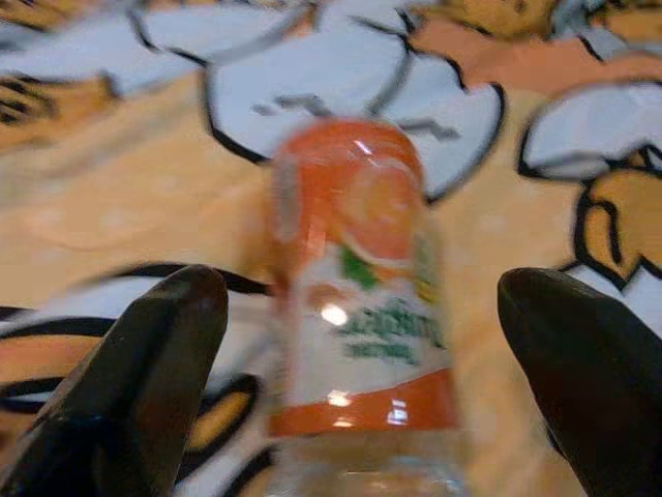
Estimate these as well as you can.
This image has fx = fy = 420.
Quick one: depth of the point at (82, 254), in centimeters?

About 15cm

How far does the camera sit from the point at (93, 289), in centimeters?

About 14cm

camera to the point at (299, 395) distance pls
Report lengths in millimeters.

About 99mm

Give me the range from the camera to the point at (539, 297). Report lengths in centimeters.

About 9cm

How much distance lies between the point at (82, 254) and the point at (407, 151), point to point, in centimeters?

About 12cm

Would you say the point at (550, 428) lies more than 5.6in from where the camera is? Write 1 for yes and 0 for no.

0

